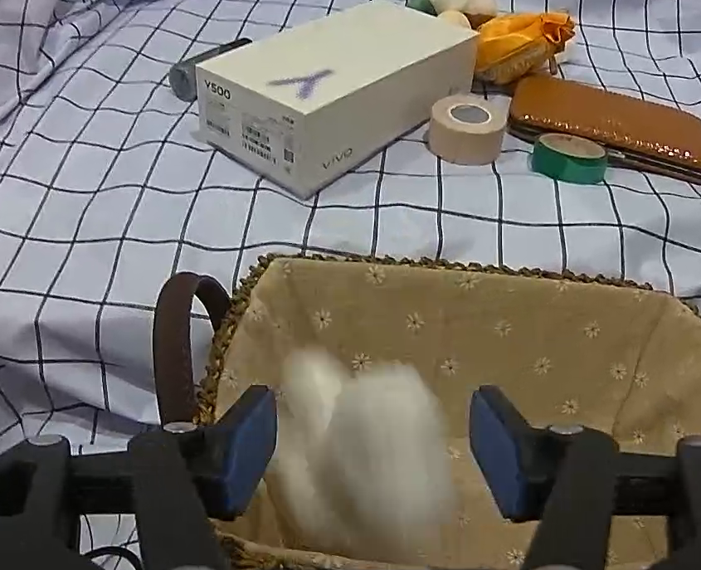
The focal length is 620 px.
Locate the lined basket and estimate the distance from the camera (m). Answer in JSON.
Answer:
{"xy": [455, 295], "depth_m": 0.303}

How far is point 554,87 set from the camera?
0.419m

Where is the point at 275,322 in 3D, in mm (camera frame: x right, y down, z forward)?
(-35, 17, 282)

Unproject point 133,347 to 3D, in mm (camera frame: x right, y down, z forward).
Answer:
(-109, 32, 297)

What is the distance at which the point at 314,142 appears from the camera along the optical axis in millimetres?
322

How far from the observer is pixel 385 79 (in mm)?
343

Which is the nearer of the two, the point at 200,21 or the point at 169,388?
the point at 169,388

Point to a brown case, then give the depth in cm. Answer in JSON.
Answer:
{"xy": [617, 122], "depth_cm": 39.0}

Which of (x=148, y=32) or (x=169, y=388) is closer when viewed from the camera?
(x=169, y=388)

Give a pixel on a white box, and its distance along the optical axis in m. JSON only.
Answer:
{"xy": [338, 92], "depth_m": 0.323}

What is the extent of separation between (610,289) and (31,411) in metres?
0.336

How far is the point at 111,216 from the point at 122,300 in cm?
5.9

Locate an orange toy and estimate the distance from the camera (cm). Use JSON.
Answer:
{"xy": [520, 42], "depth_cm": 40.6}

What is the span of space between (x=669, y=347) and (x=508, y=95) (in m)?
0.235

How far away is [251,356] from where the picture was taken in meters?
0.249

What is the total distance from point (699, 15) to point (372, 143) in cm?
39.5

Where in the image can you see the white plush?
[372, 458]

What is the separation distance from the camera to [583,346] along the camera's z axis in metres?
0.309

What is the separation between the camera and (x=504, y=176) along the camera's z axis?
35.1cm

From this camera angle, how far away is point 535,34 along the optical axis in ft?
1.336

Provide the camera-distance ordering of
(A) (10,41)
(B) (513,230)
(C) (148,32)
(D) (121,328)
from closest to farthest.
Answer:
(D) (121,328), (B) (513,230), (A) (10,41), (C) (148,32)

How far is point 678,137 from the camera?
380 mm
